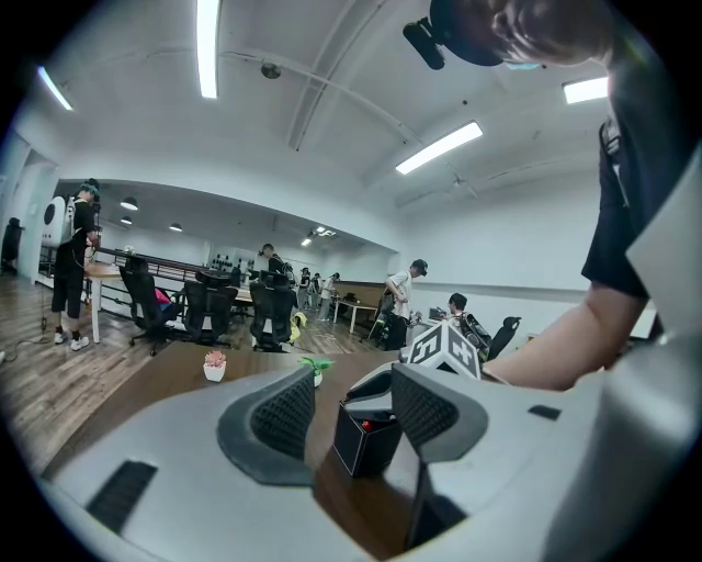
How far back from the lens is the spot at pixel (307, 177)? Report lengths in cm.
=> 263.2 cm.
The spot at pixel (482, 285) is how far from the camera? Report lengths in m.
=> 2.237 m.
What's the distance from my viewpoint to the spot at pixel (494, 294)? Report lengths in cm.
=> 206.9 cm.
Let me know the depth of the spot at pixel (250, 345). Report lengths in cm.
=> 217.8 cm.
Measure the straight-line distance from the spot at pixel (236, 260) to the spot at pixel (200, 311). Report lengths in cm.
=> 374.2 cm.
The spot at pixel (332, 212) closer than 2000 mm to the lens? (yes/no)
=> No.
